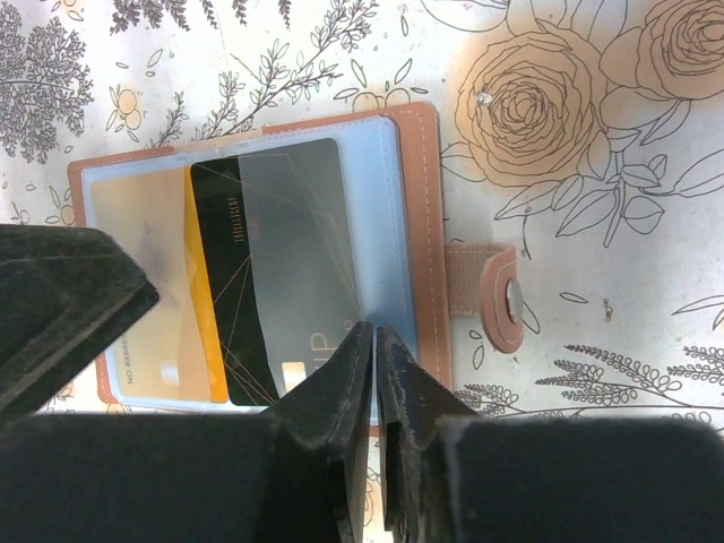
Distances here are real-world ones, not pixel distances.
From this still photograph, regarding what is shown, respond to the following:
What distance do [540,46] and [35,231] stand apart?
0.12 meters

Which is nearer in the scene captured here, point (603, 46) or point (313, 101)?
point (603, 46)

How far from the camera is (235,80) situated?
173 mm

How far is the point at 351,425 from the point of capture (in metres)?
0.09

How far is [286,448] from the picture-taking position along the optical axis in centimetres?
4.1

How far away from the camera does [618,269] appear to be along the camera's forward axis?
0.417ft

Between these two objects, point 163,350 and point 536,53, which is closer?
point 536,53

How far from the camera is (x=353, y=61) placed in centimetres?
15.3

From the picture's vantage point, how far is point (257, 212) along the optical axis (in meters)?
0.16

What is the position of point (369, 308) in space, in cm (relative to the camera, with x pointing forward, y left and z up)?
(15.3, -0.2, -1.2)

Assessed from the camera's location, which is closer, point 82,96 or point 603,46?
point 603,46

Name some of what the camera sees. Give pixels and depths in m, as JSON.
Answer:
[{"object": "reddish-brown card holder", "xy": [425, 227], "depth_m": 0.143}, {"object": "black card", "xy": [226, 284], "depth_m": 0.171}, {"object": "gold card", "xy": [172, 322], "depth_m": 0.185}, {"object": "silvery grey card", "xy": [300, 248], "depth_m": 0.157}]

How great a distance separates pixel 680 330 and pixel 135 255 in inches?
7.17

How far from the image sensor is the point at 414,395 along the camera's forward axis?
89mm

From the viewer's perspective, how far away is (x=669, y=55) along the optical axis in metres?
0.12

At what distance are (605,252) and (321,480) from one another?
10.4 cm

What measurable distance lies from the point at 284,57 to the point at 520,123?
81 millimetres

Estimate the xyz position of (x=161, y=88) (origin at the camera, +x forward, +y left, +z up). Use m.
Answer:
(0.188, 0.076, 0.069)
